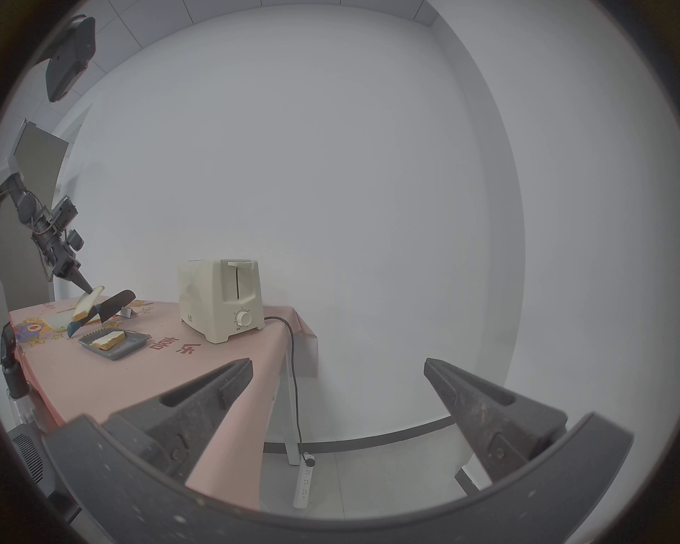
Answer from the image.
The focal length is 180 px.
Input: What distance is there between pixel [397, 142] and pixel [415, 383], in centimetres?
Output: 104.9 cm
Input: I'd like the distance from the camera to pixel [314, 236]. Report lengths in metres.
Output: 0.630 m
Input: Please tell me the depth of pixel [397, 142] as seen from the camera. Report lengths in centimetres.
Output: 65.5 cm
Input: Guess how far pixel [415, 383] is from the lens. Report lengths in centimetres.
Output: 71.9 cm
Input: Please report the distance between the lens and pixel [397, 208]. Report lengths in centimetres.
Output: 66.7 cm
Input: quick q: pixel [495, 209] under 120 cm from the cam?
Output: Yes
